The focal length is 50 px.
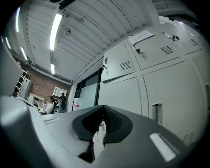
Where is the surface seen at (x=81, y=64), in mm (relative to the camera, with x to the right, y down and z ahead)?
(-1160, -923, 2210)

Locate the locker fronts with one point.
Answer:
(164, 88)

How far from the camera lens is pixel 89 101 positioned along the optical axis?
1.85 metres

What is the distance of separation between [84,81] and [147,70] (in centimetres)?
317.9

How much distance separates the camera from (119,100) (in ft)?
0.86

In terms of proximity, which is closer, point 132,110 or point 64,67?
point 132,110

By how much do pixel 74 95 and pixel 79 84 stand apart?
0.92 metres

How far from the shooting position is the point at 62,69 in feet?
8.31

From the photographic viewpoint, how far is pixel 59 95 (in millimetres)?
2921

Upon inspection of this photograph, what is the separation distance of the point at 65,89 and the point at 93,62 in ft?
11.13

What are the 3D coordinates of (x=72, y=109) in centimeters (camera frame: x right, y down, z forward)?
(-219.6, 180.8, 275.9)

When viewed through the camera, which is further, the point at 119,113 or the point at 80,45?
the point at 80,45

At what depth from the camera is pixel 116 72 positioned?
0.34 metres

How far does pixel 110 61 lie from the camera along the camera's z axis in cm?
43.2

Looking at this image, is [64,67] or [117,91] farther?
[64,67]

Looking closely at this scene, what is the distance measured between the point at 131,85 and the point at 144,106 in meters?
0.12

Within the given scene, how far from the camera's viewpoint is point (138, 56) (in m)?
0.26

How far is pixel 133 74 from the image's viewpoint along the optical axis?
25.4 centimetres
